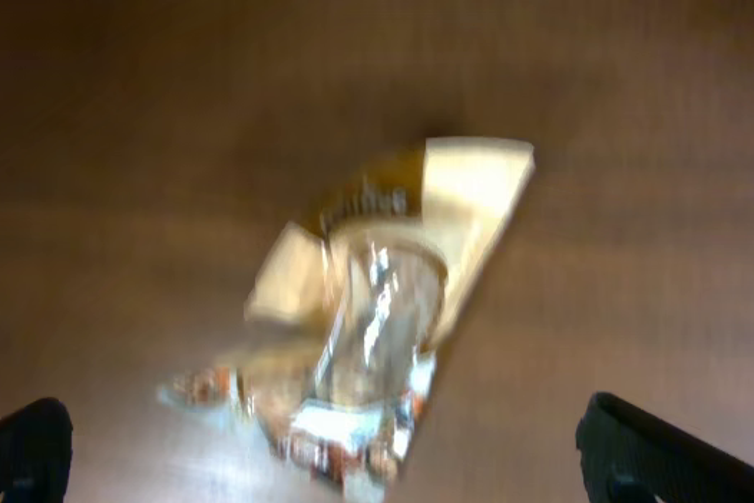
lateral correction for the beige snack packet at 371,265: 0.013 metres to the right
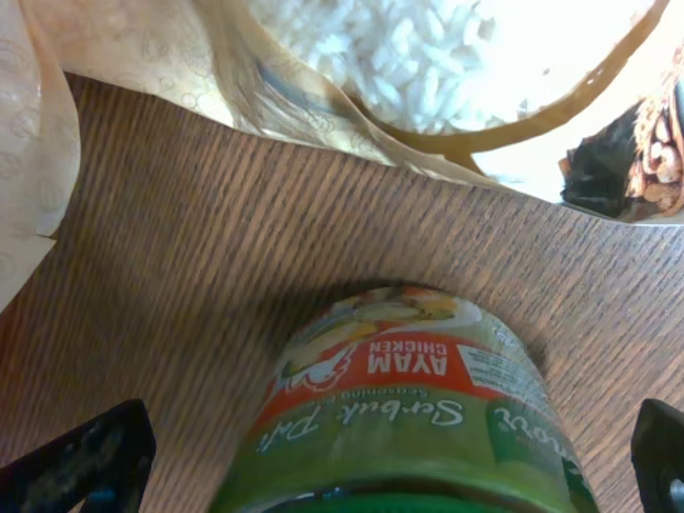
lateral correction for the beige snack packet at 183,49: 0.040 metres to the left
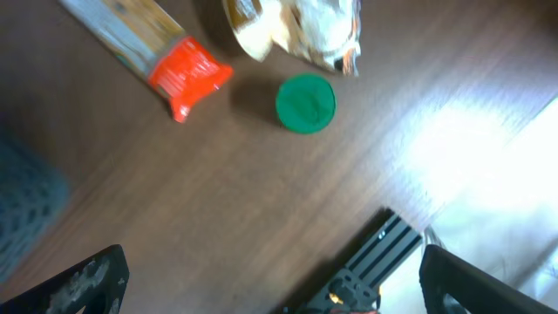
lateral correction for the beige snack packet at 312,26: 0.041 metres to the right
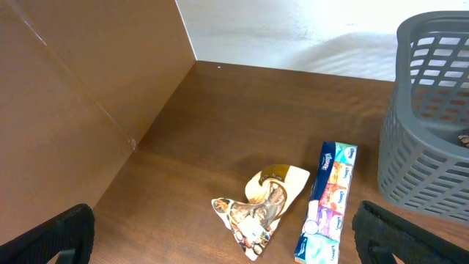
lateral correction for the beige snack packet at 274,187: 0.085 metres to the right
